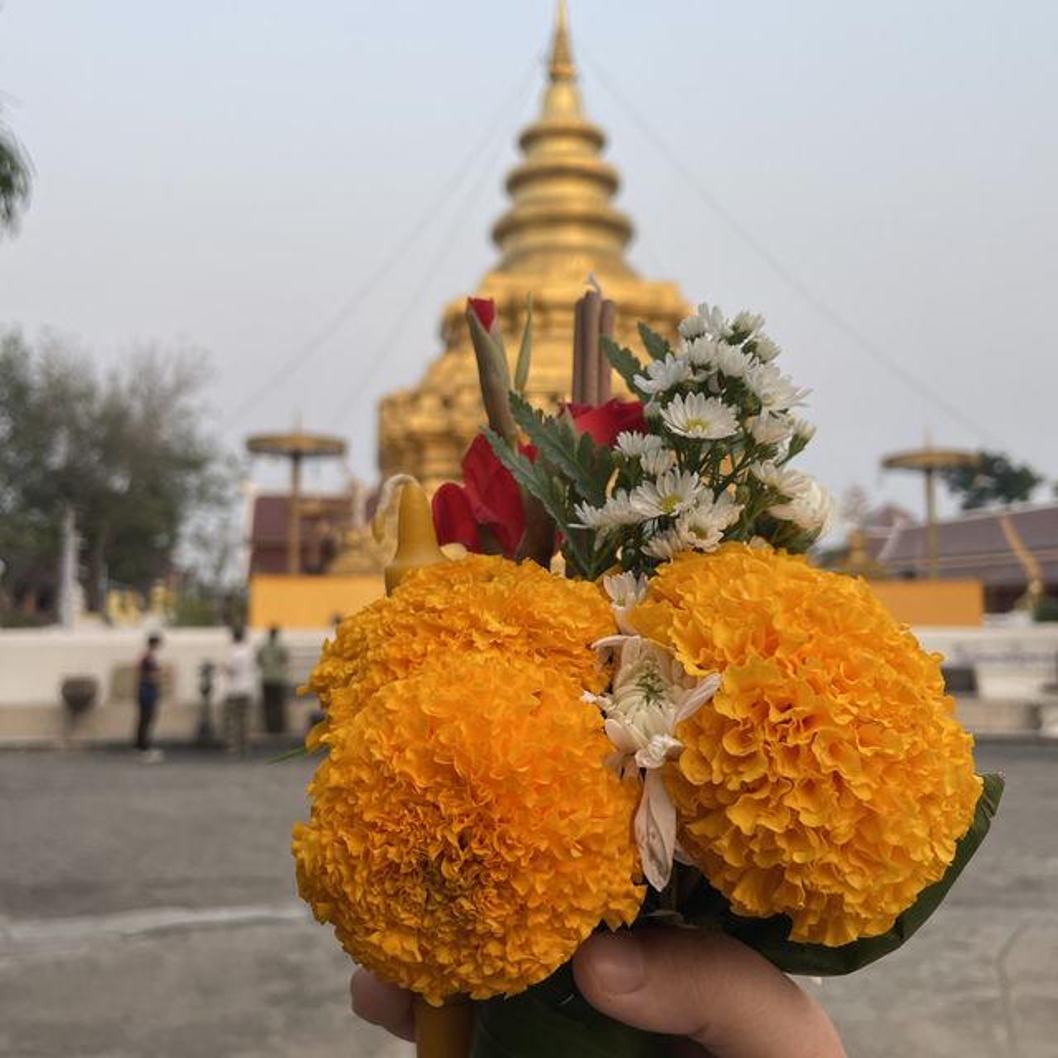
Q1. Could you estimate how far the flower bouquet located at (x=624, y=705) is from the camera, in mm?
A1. 365 millimeters

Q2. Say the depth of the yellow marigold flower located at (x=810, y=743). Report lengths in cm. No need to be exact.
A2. 35 centimeters

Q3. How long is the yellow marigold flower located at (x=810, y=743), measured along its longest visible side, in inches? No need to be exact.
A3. 3 inches

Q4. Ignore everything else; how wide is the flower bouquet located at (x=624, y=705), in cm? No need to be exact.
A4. 12 centimeters

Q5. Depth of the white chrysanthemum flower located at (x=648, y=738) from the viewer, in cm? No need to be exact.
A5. 36 centimeters

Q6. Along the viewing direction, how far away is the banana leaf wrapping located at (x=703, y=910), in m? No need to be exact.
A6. 0.38 meters

